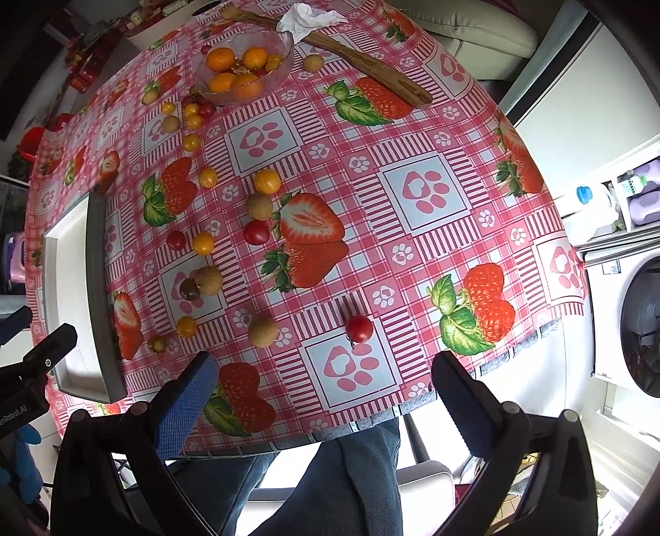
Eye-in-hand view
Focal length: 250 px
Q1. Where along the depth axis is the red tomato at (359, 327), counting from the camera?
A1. It's roughly 0.200 metres from the lens.

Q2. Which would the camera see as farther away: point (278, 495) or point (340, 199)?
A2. Point (278, 495) is the more distant one.

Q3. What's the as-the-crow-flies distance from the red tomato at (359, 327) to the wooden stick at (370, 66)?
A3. About 0.294 metres, straight-line.

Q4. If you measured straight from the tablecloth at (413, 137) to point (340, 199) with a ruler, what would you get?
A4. Best guess: 0.105 metres.

